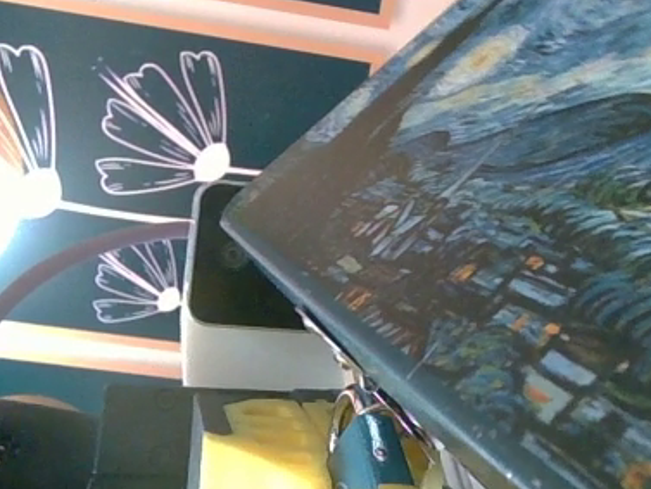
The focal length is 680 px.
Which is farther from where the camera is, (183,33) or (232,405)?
(183,33)

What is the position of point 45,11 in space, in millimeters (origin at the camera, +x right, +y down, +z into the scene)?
(-244, -204, 617)

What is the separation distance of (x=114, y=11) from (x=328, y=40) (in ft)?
0.621

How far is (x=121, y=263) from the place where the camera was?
0.687 m

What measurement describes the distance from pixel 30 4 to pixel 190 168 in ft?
0.636

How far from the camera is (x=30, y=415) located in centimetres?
25.3

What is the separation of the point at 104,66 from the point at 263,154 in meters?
0.161

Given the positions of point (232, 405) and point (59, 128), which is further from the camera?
point (59, 128)

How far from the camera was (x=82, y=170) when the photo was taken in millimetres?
659

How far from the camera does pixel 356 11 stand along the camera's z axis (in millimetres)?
611

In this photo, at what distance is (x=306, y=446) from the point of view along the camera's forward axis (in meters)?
0.130

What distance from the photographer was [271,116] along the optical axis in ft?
2.104

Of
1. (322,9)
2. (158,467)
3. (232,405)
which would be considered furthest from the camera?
(322,9)

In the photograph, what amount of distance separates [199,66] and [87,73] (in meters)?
0.101

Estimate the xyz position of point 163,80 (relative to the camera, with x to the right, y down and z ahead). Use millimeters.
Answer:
(-147, -148, 633)

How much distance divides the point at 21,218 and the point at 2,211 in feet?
0.060

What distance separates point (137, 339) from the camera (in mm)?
713

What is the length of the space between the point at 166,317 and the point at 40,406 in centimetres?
44.7

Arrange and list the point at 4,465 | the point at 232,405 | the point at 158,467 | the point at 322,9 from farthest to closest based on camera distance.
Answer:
the point at 322,9
the point at 4,465
the point at 158,467
the point at 232,405

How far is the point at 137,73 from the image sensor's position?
63.2cm

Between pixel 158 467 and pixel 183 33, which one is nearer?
pixel 158 467

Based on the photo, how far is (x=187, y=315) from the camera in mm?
195

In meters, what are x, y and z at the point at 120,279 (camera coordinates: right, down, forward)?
(-0.204, 0.035, 0.692)
